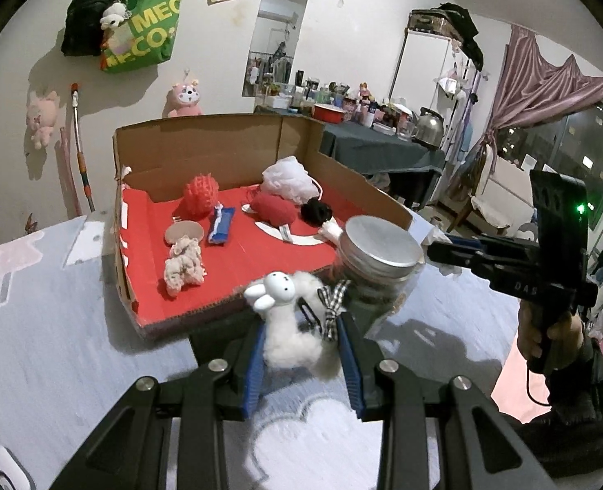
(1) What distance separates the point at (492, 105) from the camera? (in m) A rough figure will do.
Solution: 1.6 m
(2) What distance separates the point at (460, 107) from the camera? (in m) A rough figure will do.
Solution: 1.5 m
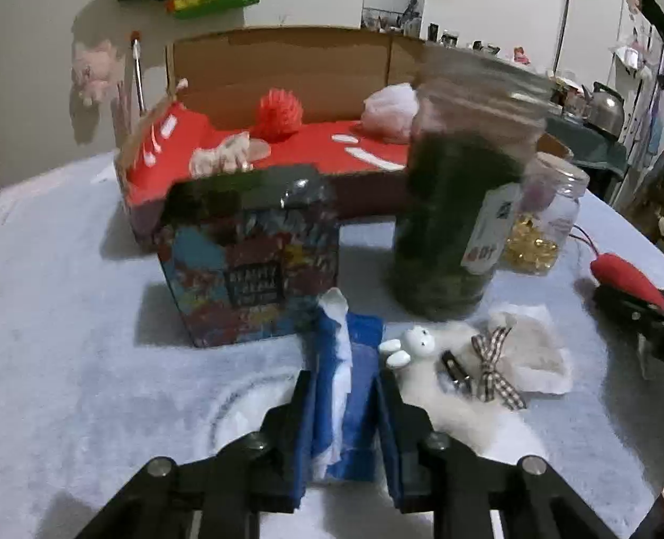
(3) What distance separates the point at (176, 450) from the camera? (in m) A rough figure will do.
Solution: 0.1 m
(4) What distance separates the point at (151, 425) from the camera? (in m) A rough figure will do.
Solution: 0.1 m
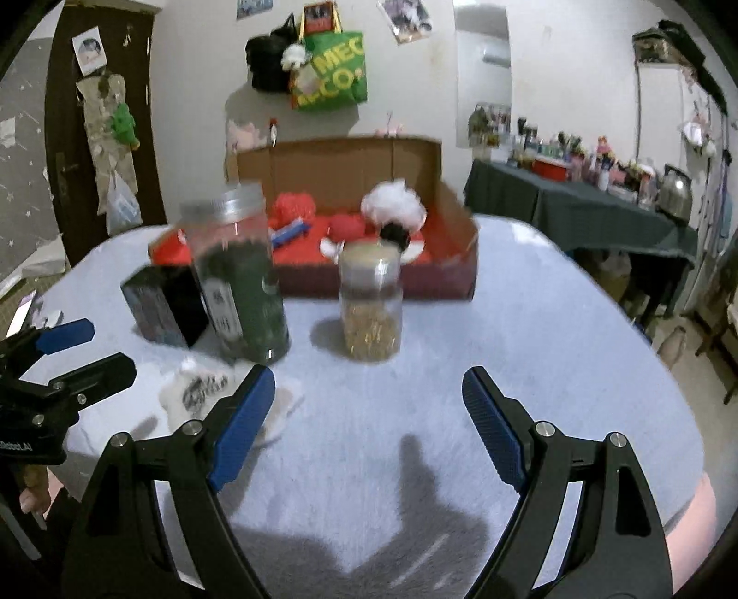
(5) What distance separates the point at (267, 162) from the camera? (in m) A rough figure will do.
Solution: 0.4 m
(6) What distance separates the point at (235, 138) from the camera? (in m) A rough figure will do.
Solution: 1.2 m
